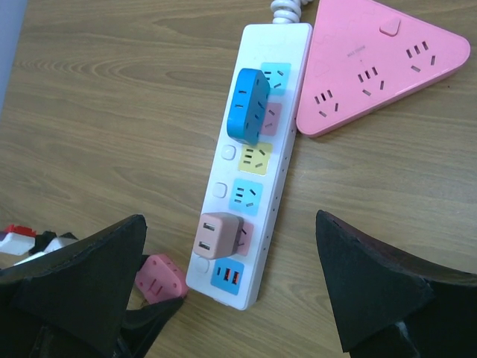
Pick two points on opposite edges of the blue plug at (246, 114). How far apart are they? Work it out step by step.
True size ≈ 6.3 cm
Endpoints: (240, 142), (256, 70)
Apparent size = √((256 - 240)² + (142 - 70)²) = 74 px
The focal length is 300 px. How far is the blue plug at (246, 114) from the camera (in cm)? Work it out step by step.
Depth = focal length × true size / apparent size = 300 × 6.3 / 74 = 25.5 cm
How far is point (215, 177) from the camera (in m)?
0.319
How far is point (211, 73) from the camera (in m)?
0.369
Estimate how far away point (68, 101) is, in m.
0.492
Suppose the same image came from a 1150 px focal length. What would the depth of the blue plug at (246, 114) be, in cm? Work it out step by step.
Depth = focal length × true size / apparent size = 1150 × 6.3 / 74 = 97.9 cm
